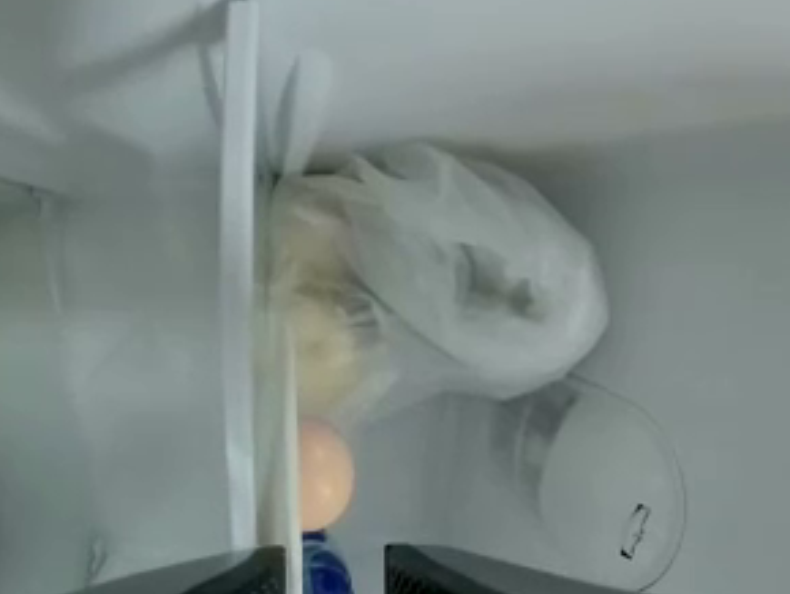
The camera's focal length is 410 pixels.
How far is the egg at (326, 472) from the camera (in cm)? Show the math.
Real span ≈ 5.1 cm
Endpoints: (326, 426), (326, 527)
Span in pixels = 527 - 426 = 101 px
Depth = focal length * real span / span in pixels = 410 * 5.1 / 101 = 20.7 cm
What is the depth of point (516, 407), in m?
0.317
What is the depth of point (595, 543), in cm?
23.1
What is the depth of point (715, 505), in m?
0.155
